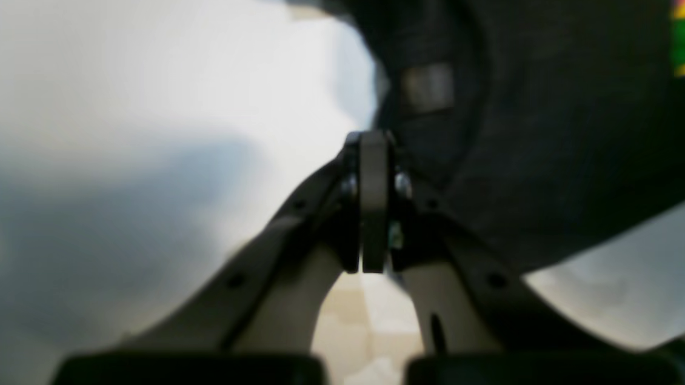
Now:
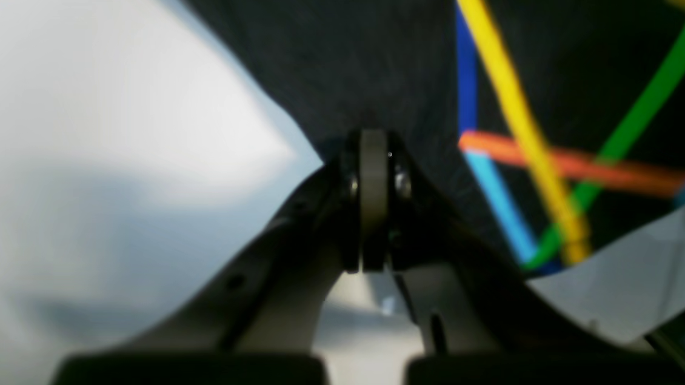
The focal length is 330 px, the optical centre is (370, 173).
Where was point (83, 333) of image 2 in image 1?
[183, 236]
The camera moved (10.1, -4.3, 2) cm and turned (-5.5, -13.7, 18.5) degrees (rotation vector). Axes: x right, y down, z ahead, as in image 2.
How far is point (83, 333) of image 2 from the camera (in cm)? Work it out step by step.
Match in image 1: (183, 236)
Lens distortion: small
With the camera's turn undone = (183, 236) rotated by (5.5, 13.7, -18.5) degrees = (298, 238)
Shift in x = 298 − 83 = 215 px
Pixels from centre = 298 − 370 = -72 px
Depth = (focal length × move right − pixels from centre × move ahead) ÷ shift = (330 × 10.1 − (-72) × 2) ÷ 215 = (3333 − (-144)) ÷ 215 = 3477 ÷ 215 = 16.2 cm
